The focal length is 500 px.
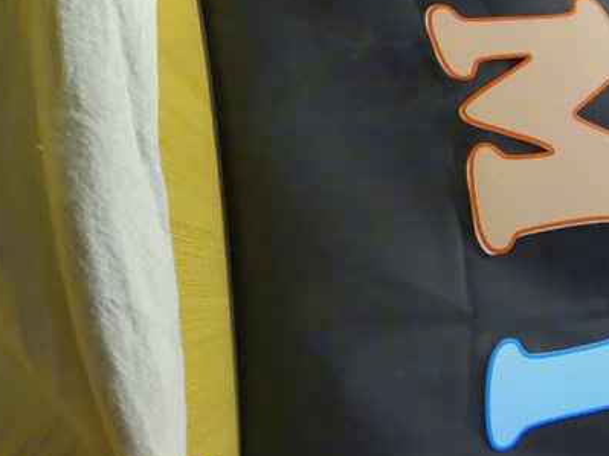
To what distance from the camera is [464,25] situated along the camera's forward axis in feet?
2.17

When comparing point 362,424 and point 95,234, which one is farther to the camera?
point 362,424

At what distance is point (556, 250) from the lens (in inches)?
24.09

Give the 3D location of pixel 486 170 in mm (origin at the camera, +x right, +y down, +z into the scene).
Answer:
(256, -90, 645)

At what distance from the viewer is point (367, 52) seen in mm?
707

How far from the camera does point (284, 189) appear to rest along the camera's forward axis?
68.8cm

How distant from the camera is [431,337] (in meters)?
0.63

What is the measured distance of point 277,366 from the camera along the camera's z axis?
0.65 meters

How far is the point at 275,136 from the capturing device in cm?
70.5

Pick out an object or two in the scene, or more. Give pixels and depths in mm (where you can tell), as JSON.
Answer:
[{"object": "booth wall", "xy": [364, 308], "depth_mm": 645}, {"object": "trousers", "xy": [57, 154]}]

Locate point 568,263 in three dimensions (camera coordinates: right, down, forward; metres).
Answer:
(0.371, 0.045, 0.605)

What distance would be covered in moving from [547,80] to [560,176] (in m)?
0.16

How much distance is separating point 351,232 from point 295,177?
0.12 metres

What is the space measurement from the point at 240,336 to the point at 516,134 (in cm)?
51.7

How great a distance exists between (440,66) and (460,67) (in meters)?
0.03

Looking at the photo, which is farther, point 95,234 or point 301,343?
point 301,343

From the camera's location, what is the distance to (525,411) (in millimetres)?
594
